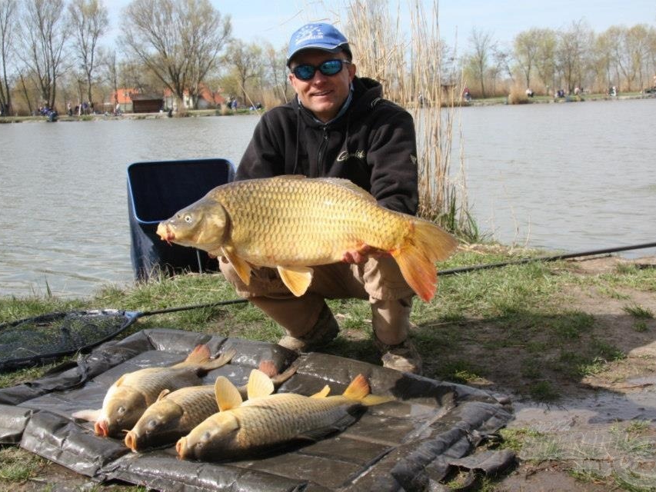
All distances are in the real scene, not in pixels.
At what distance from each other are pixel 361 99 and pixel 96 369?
5.03ft

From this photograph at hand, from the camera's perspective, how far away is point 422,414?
2463mm

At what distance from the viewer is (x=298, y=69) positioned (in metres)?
2.94

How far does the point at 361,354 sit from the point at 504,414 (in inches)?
37.7

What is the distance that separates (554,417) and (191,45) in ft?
205

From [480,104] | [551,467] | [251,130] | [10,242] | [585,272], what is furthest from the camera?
[480,104]

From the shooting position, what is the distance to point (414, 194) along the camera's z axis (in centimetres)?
285

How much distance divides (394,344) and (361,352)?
1.15 feet

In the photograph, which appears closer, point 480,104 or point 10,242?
point 10,242

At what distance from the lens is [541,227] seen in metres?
7.53

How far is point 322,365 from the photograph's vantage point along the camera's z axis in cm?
282

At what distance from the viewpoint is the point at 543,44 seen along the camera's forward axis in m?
60.7

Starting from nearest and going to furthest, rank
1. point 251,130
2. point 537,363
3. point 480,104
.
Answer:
point 537,363, point 251,130, point 480,104

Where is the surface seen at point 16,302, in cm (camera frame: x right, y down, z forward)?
(-181, 33, 432)

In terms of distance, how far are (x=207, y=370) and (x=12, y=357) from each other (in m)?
0.94

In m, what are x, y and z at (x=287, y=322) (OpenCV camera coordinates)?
(-0.18, 0.33, 3.21)

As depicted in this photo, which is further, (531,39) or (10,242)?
(531,39)

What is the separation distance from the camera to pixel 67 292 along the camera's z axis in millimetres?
5643

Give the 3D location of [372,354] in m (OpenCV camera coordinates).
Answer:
(0.20, 0.48, 3.29)

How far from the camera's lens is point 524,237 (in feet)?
22.7

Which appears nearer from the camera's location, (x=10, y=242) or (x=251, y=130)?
(x=10, y=242)

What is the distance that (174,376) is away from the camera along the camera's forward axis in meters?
2.64

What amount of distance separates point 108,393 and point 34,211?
8420mm
